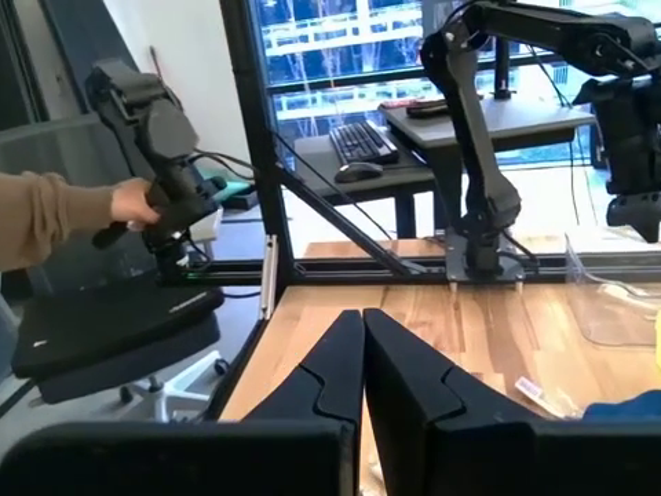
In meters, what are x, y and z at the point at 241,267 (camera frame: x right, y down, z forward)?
(-0.182, 0.041, 0.915)

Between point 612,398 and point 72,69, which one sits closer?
point 612,398

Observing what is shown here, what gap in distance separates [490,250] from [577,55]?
0.33m

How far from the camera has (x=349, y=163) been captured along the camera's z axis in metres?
1.24

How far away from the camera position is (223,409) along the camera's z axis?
1.931 ft

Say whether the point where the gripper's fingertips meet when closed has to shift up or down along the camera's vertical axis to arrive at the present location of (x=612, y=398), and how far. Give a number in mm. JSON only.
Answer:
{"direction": "down", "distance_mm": 160}

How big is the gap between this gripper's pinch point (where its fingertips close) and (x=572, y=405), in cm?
52.1

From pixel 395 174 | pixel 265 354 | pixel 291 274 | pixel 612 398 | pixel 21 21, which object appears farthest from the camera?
pixel 21 21

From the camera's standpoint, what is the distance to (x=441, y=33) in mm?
649

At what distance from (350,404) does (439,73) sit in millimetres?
706

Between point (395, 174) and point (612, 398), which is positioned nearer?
point (612, 398)

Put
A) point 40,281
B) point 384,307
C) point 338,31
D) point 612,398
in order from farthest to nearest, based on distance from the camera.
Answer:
point 338,31, point 40,281, point 384,307, point 612,398

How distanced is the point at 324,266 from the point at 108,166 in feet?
3.20

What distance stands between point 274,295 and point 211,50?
10.508 ft

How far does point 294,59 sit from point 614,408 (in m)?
3.62

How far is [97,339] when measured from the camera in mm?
1237

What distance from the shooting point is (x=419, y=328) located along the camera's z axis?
0.69 m

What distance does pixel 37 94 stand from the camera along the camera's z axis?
8.119 feet

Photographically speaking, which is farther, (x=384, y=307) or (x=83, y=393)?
(x=83, y=393)

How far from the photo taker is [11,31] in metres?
2.31

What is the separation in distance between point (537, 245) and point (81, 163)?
4.478 feet

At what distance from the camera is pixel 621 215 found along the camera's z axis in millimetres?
525

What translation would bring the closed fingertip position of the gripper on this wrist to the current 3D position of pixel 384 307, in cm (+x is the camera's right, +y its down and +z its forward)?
(8.2, 8.2, 64.5)

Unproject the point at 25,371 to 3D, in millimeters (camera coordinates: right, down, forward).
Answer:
(-807, 326, 1160)

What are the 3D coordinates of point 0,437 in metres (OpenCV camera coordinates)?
(-1.309, 0.751, 1.736)

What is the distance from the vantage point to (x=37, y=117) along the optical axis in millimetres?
2466

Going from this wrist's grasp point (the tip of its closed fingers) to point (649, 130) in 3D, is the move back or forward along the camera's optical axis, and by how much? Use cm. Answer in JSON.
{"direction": "forward", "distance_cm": 39.0}
